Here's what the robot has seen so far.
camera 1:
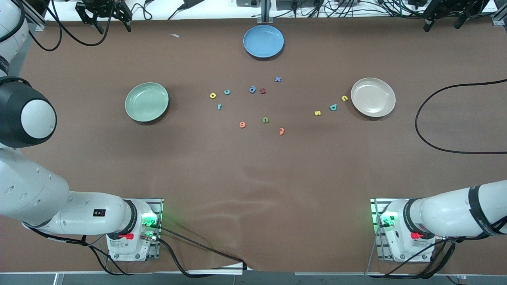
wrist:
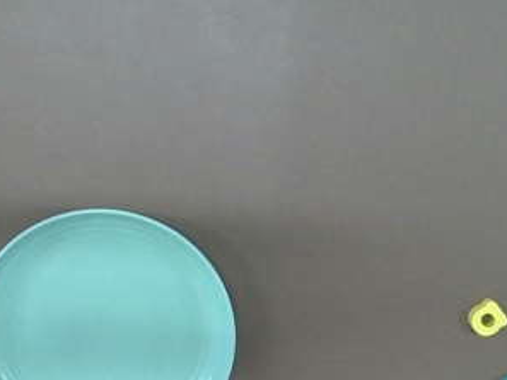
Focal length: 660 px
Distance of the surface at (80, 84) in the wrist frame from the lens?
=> The range from the camera to the surface at (80, 84) in the wrist frame is 471 mm.
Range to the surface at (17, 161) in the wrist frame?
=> The range from the camera to the surface at (17, 161) in the wrist frame is 471 mm.
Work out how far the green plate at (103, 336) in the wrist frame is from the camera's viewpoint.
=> From the look of it, the green plate at (103, 336) in the wrist frame is 493 mm from the camera.
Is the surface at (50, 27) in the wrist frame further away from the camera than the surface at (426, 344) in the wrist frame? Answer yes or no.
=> No.
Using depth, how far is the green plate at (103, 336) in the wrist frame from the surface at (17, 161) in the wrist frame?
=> The actual distance between the green plate at (103, 336) in the wrist frame and the surface at (17, 161) in the wrist frame is close to 148 mm.
